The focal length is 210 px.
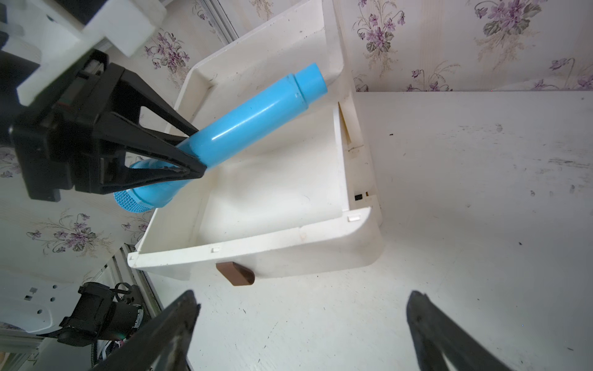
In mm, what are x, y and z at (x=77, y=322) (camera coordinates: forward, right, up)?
(355, -379, -221)

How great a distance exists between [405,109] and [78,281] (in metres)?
1.012

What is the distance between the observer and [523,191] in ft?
0.991

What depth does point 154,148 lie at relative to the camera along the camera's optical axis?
154mm

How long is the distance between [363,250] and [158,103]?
200mm

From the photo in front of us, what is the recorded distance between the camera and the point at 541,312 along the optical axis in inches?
9.11

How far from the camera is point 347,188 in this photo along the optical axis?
161 mm

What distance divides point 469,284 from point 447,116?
0.312m

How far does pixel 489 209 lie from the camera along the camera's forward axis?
0.307 metres

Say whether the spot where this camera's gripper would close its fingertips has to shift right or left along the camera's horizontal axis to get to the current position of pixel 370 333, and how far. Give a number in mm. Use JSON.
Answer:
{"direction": "right", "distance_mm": 98}

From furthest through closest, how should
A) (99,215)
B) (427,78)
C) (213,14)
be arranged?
1. (213,14)
2. (99,215)
3. (427,78)

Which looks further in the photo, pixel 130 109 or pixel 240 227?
pixel 240 227

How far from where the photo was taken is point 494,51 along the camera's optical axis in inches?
16.24

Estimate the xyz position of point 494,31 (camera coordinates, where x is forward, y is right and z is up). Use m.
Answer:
(0.395, 0.375, 0.271)

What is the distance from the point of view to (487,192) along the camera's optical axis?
32.1cm

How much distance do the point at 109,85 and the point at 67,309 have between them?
16.62 inches

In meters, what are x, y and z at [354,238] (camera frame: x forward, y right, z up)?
(0.148, 0.040, -0.036)

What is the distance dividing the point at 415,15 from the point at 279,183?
464mm

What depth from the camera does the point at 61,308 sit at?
1.135 feet

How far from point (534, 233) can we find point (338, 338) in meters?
0.292

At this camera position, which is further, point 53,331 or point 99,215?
point 99,215

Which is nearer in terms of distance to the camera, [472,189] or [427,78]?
[472,189]

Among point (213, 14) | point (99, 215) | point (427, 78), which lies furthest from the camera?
point (213, 14)

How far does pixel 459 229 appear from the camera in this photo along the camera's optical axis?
1.013ft

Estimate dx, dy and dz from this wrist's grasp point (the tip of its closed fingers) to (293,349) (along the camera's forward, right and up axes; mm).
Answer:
(216, -8, -180)

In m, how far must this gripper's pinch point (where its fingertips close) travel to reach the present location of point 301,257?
0.075

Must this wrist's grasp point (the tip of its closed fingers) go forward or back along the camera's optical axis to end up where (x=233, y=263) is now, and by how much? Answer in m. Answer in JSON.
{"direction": "forward", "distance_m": 0.083}
